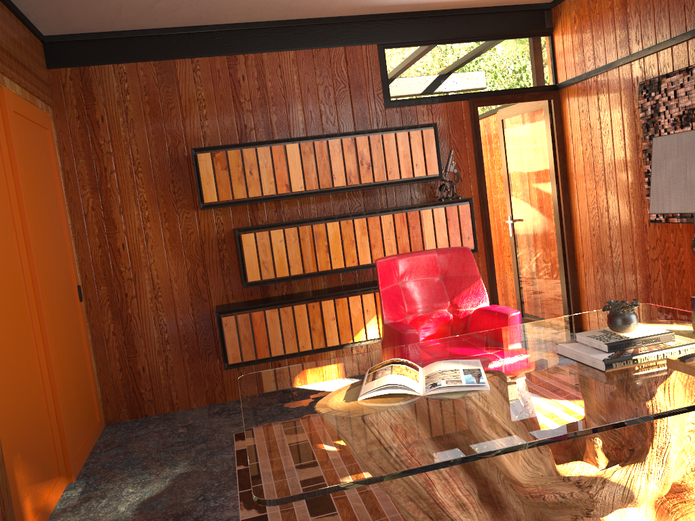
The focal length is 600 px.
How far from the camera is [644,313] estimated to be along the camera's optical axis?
2623 mm

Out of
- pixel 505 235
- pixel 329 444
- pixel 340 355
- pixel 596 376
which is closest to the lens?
pixel 329 444

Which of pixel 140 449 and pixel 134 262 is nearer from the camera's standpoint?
pixel 140 449

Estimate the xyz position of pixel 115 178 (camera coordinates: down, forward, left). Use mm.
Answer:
(-543, 3999, 1540)

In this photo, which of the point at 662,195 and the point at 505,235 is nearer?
the point at 662,195

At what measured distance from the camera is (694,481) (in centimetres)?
208

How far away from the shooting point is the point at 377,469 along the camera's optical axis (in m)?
1.44

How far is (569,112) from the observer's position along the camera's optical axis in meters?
4.54

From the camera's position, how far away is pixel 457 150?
449 cm

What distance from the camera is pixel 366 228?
4054 mm

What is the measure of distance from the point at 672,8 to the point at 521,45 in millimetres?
1268

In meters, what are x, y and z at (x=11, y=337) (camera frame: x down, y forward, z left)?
(0.35, 2.71, 1.52)

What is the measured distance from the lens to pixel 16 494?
251 cm

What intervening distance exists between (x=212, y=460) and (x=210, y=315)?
1.20 metres

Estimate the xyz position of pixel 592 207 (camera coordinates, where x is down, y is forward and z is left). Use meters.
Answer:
(-0.39, 4.43, -1.80)

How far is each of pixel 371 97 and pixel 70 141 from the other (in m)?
2.06

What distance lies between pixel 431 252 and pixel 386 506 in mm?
1418

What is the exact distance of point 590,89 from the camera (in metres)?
4.26

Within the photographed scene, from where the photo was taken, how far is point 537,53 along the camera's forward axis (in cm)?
460

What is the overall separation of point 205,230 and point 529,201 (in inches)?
106

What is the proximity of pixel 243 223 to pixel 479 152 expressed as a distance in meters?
1.83

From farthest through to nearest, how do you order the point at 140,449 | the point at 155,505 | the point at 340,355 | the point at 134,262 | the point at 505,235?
the point at 505,235
the point at 340,355
the point at 134,262
the point at 140,449
the point at 155,505

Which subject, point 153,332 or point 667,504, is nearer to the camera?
point 667,504
